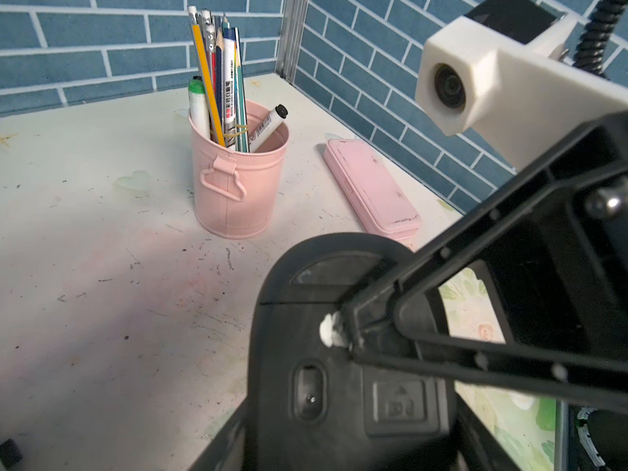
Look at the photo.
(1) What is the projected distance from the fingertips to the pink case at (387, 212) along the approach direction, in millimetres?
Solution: 322 millimetres
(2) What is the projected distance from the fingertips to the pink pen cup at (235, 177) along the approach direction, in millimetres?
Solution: 195 millimetres
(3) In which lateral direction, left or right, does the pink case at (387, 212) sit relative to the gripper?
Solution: right
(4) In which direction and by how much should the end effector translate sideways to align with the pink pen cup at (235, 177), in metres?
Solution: left: 0.108 metres
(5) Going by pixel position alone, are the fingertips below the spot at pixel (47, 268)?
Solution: yes
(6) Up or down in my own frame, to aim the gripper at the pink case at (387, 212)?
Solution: down
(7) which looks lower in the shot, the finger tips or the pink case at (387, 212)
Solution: the finger tips
